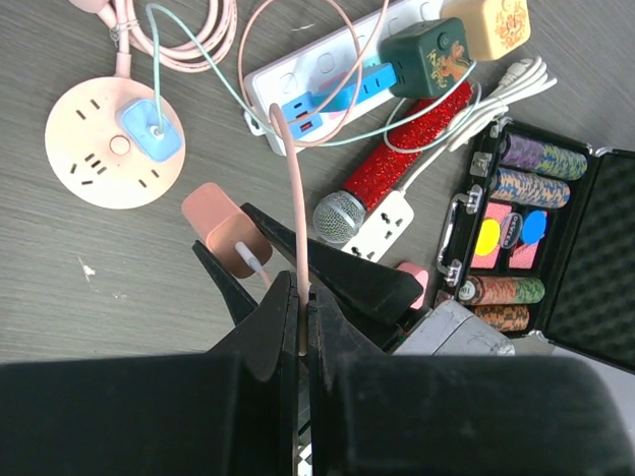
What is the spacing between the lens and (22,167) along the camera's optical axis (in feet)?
1.099

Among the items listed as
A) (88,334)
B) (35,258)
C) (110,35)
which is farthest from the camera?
(88,334)

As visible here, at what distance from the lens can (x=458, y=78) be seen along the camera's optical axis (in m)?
0.402

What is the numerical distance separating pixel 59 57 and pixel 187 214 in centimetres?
18.7

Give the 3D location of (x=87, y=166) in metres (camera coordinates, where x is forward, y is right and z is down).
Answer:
(0.330, -0.174, -0.054)

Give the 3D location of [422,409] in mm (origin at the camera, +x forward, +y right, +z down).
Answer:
(33, 8, 13)

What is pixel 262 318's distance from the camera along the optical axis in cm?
10.4

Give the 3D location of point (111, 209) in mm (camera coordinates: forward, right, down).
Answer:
(374, -176, -25)

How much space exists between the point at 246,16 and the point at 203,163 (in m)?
0.134

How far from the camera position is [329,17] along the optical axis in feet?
1.377

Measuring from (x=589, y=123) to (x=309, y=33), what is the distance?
489 millimetres

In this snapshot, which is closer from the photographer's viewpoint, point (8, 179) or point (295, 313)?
point (295, 313)

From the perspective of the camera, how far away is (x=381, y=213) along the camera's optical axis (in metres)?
0.486

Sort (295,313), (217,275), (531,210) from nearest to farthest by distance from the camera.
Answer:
(295,313), (217,275), (531,210)

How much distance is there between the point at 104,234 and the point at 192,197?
0.548ft

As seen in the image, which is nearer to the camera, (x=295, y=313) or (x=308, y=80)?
(x=295, y=313)

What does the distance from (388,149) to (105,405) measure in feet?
1.485

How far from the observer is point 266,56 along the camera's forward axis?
0.402m

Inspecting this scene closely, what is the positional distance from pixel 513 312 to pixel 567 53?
36.8cm

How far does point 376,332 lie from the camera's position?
0.594 feet

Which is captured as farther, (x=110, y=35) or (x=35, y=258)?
(x=35, y=258)

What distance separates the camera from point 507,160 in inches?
21.01

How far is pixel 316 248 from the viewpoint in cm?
22.2
